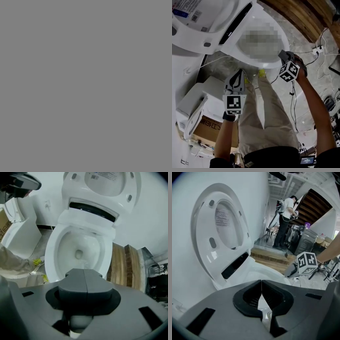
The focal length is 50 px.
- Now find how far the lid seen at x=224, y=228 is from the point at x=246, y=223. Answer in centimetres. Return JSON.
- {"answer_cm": 19.8}
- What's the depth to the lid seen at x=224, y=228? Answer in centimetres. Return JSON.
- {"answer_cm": 26.8}
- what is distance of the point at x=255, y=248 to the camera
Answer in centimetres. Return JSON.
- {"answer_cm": 148.3}
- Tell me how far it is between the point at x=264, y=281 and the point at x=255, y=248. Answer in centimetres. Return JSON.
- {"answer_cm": 141.9}
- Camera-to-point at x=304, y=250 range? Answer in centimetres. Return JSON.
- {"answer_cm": 110.2}
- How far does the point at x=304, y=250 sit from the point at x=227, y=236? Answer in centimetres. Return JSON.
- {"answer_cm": 182.2}
